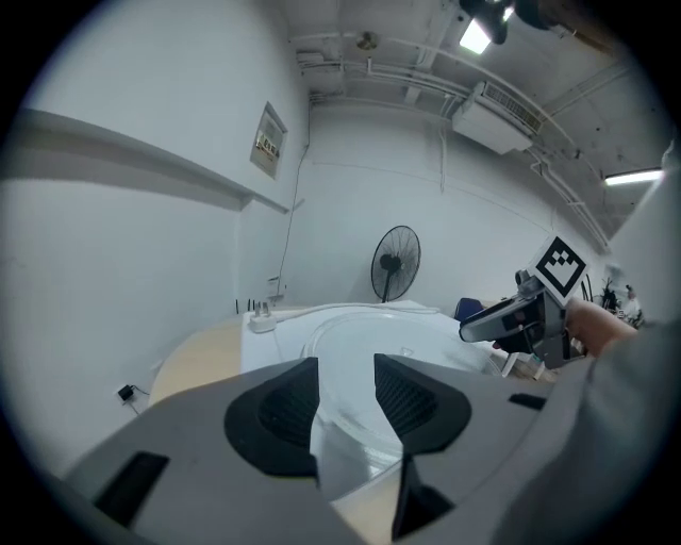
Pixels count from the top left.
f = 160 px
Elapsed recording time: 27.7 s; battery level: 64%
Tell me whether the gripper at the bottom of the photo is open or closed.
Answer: It is open.
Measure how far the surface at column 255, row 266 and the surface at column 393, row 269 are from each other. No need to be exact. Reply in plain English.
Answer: The surface at column 255, row 266 and the surface at column 393, row 269 are 1.3 m apart.
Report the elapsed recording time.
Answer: The elapsed recording time is 27.7 s.
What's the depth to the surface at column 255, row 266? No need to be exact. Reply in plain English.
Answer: From where the picture was taken, the surface at column 255, row 266 is about 1.4 m away.
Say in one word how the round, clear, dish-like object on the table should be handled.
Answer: Gently
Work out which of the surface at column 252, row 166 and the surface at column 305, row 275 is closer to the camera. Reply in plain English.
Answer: Of the surface at column 305, row 275 and the surface at column 252, row 166, the one nearer the lens is the surface at column 252, row 166.
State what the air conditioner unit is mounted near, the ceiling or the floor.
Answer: The air conditioner unit is mounted near the ceiling.
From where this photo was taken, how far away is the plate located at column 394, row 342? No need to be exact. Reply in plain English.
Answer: Relative to the camera, the plate located at column 394, row 342 sits at a depth of 0.2 m.
